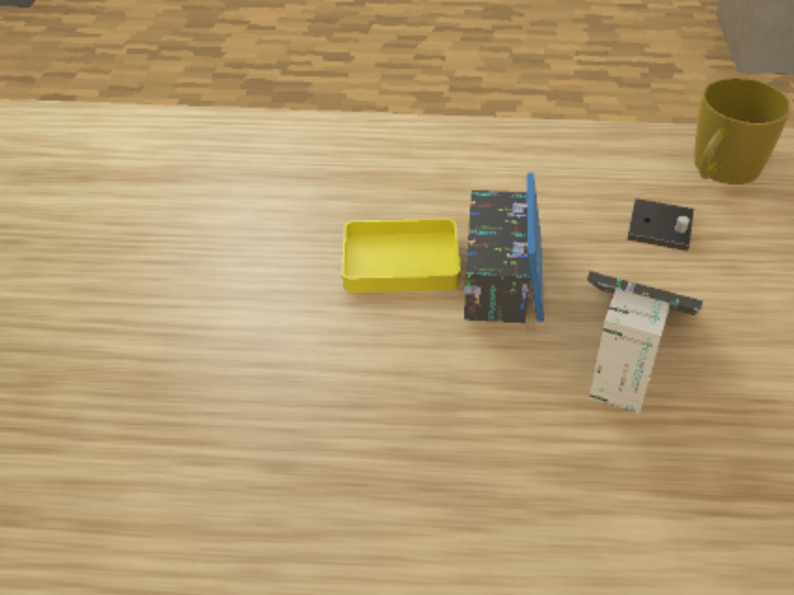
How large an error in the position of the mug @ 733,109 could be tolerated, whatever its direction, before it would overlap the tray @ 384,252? ~10.9 inches
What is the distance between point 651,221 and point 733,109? ~7.9 inches
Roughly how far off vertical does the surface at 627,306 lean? ~90°
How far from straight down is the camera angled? ~45°
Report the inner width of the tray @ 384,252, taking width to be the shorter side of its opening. ~3.3 inches
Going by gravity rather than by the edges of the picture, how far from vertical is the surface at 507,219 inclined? ~90°
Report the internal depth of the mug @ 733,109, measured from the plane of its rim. ~3.3 inches
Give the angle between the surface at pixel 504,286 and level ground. ~89°
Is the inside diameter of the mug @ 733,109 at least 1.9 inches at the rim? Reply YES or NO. YES
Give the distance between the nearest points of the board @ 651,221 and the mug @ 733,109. ~1.5 inches
